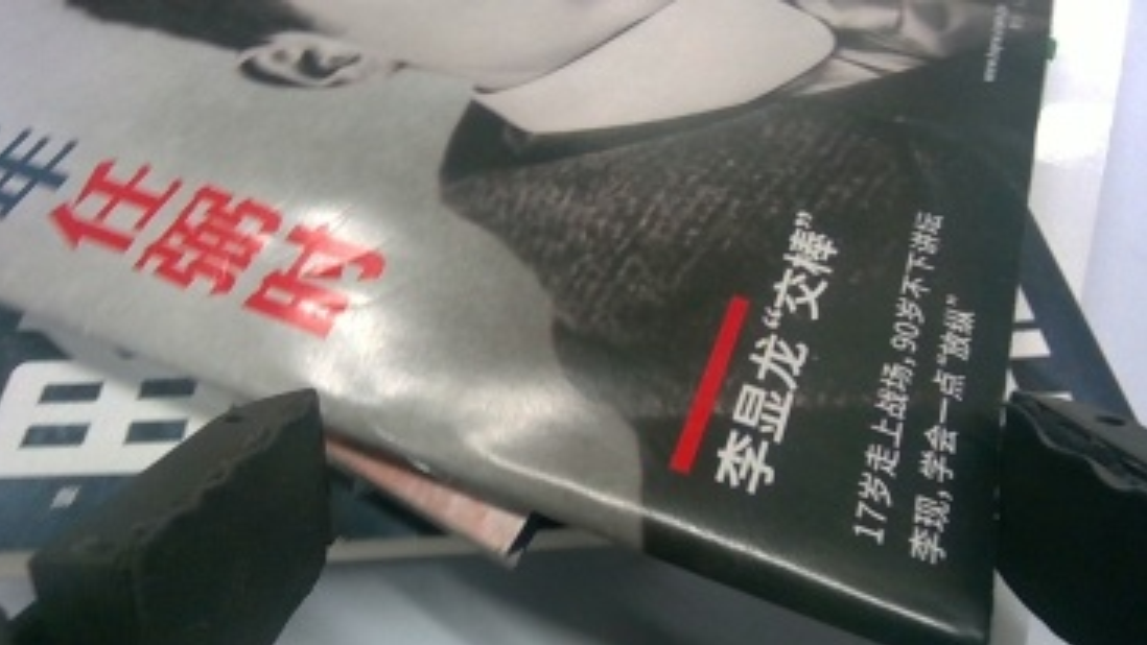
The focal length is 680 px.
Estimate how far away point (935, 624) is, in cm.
7.1
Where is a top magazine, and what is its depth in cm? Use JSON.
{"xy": [612, 236], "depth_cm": 9.8}
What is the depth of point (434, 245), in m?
0.097
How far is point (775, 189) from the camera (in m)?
0.102
